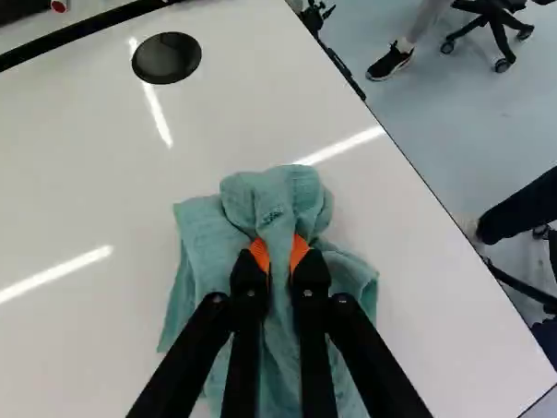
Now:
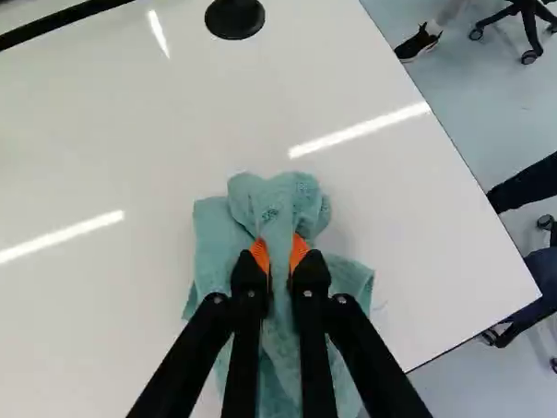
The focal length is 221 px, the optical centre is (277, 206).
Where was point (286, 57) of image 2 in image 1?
[225, 100]
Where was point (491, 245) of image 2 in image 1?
[487, 318]
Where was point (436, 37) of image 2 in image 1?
[408, 54]
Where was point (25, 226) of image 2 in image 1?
out of view
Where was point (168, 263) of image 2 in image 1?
[72, 379]
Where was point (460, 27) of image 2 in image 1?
[431, 42]
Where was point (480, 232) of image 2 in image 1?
[472, 302]
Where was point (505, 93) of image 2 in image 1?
[482, 102]
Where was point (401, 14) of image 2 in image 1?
[372, 34]
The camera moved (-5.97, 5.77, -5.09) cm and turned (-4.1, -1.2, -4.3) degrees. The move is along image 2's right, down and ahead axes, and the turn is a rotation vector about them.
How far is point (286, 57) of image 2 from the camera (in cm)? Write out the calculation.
Match in image 1: (225, 100)
Lens distortion: small
Without the rotation = (225, 100) rotated by (4.1, 1.2, 4.3) degrees = (237, 77)
Shift in x = 237 − 286 = -49 px
Pixels from centre = 237 − 277 = -40 px
Depth = (focal length × move right − pixels from centre × move ahead) ÷ shift = (221 × (-5.97) − (-40) × (-5.09)) ÷ (-49) = (-1319.37 − 203.6) ÷ (-49) = -1522.97 ÷ (-49) = 31.1 cm
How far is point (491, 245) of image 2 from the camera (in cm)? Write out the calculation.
Match in image 1: (487, 318)
Lens distortion: too large to triangulate
Depth by eye ≈ 25.6 cm
